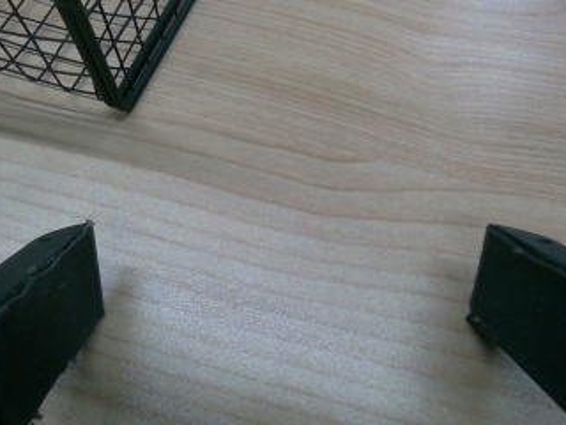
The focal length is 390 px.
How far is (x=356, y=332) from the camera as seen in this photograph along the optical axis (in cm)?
9.6

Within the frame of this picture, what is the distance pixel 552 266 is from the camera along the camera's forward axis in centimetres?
7.0

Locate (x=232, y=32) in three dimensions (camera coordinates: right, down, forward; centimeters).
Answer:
(-1.9, -6.6, 14.0)

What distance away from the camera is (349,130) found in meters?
0.123

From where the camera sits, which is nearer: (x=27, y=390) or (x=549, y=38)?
(x=27, y=390)

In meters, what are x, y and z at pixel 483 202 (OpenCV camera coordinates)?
(0.058, -0.003, 0.115)

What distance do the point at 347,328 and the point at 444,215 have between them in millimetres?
44

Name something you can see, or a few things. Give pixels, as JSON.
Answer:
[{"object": "basket", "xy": [117, 54]}]

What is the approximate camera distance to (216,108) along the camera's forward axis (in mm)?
124

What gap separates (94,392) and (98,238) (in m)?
0.039

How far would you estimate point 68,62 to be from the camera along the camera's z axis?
0.128 metres

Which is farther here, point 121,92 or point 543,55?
point 543,55

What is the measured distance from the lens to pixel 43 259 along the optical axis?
6.5 cm

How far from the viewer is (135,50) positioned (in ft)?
0.438

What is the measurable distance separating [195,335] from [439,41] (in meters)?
0.132

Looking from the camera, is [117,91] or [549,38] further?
[549,38]

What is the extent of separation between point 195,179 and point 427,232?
67 millimetres

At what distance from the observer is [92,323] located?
0.284 feet
